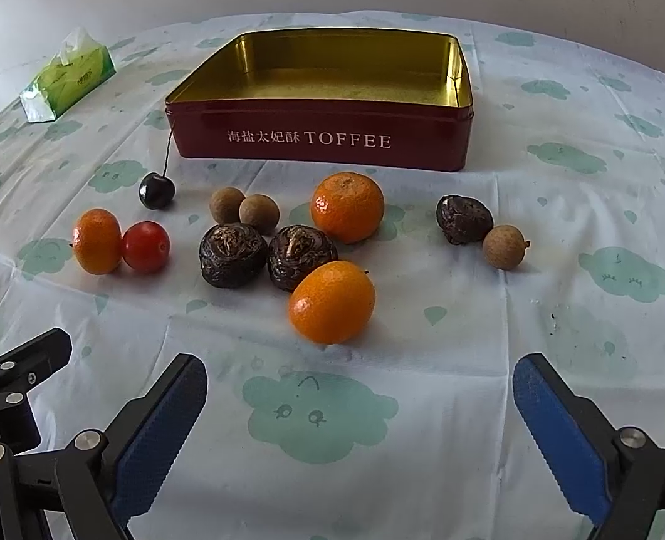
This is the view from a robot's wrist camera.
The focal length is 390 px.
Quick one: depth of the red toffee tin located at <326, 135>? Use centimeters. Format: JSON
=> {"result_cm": 25.5}
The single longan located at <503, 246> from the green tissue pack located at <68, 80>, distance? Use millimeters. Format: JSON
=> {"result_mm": 561}
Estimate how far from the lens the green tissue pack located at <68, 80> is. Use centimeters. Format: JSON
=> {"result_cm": 39.4}
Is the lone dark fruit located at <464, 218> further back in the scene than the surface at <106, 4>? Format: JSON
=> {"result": false}
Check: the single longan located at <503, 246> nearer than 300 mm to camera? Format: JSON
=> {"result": true}
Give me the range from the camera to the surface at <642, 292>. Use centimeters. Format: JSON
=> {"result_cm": 18.2}
